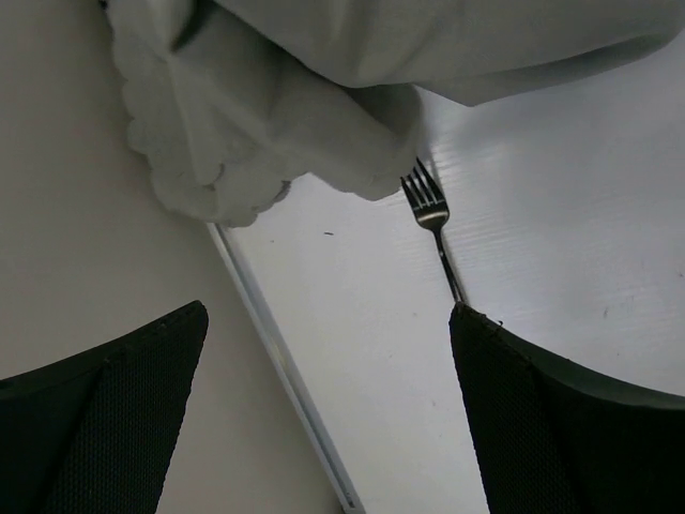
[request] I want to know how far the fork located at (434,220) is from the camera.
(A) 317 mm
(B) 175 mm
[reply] (A)
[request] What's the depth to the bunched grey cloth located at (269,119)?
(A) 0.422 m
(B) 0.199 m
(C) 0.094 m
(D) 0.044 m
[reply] (B)
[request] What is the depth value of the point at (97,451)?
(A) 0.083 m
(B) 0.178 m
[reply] (A)
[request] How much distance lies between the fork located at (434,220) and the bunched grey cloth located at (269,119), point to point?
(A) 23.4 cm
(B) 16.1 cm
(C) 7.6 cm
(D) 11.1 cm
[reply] (B)
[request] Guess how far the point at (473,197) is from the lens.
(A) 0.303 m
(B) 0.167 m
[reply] (A)
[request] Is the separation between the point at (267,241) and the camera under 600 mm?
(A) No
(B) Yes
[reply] (B)
